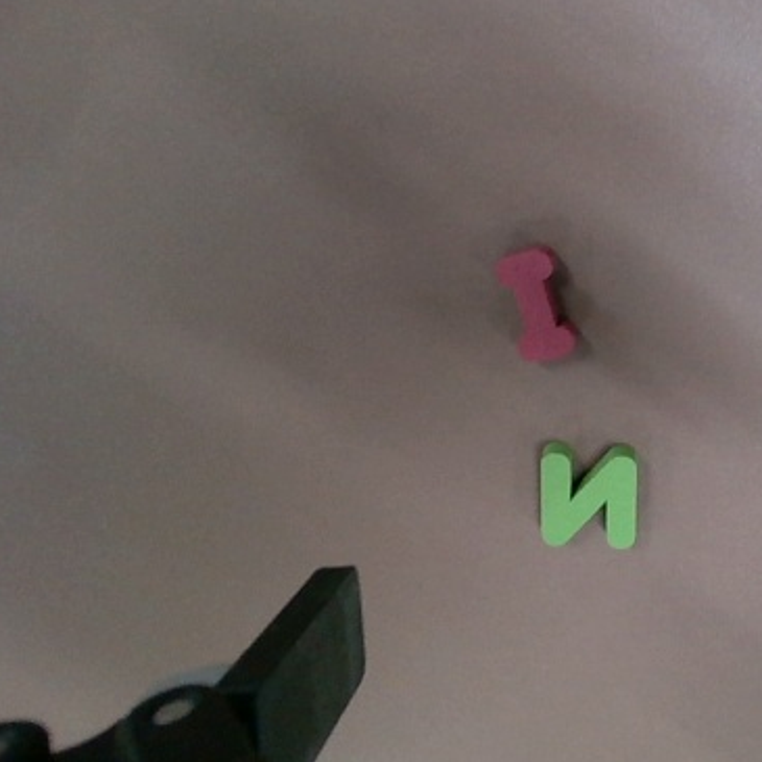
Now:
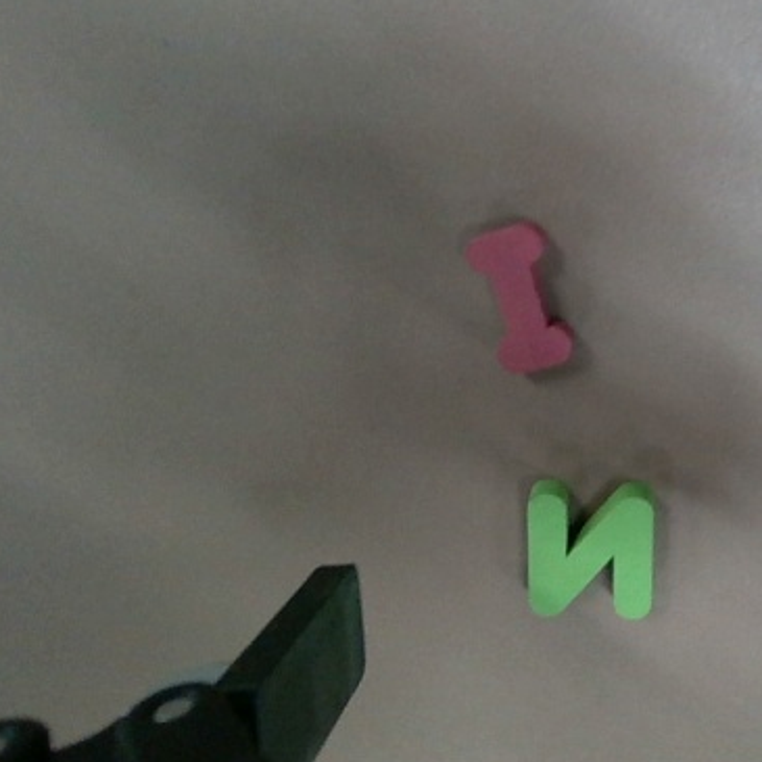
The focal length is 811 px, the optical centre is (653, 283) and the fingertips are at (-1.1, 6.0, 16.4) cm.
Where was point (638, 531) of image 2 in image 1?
[626, 482]
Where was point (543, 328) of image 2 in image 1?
[553, 328]
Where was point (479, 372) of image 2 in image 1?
[502, 360]
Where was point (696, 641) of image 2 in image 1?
[671, 567]
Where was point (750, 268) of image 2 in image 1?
[714, 284]
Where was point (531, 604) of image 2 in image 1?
[542, 536]
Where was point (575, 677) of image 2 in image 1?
[576, 593]
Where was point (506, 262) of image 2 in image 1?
[525, 277]
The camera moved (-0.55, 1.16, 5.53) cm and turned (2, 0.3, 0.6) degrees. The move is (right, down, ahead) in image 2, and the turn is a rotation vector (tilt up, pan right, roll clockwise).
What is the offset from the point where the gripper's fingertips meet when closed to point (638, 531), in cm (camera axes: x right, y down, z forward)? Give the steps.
In image 1: (626, 482)
Lens distortion: small
Corrected for the turn = (626, 482) rotated by (-2, -0.3, -0.6) degrees = (624, 513)
Shift in y = 513 - 531 = -18 px
Pixels from centre = 513 - 283 = 230 px
Depth = (focal length × move down - pixels from centre × move ahead) / shift = (811 × 1.16 - 230 × 5.53) / (-18) = (940.76 - 1271.9) / (-18) = -331.14 / (-18) = 18.4 cm
Right of the camera = (x - centre x) × depth / focal length = (638 - 653) × 18.4 / 811 = -0.3 cm
Down from the camera = (y - centre y) × depth / focal length = (531 - 283) × 18.4 / 811 = 5.6 cm
Offset = (right, down, depth) - fingertips = (-0.3, 5.6, 18.4) - (-1.1, 6.0, 16.4) = (0.8, -0.4, 2.0) cm
Between the fingers? no
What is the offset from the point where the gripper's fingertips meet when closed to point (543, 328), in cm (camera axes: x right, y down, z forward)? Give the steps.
In image 1: (553, 328)
Lens distortion: small
Corrected for the turn = (553, 328) rotated by (-2, -0.3, -0.6) degrees = (549, 358)
Shift in y = 358 - 328 = 30 px
Pixels from centre = 358 - 283 = 75 px
Depth = (focal length × move down - pixels from centre × move ahead) / shift = (811 × 1.16 - 75 × 5.53) / 30 = (940.76 - 414.75) / 30 = 526.01 / 30 = 17.5 cm
Right of the camera = (x - centre x) × depth / focal length = (543 - 653) × 17.5 / 811 = -2.4 cm
Down from the camera = (y - centre y) × depth / focal length = (328 - 283) × 17.5 / 811 = 1.0 cm
Offset = (right, down, depth) - fingertips = (-2.4, 1.0, 17.5) - (-1.1, 6.0, 16.4) = (-1.3, -5.0, 1.1) cm
Between the fingers? no
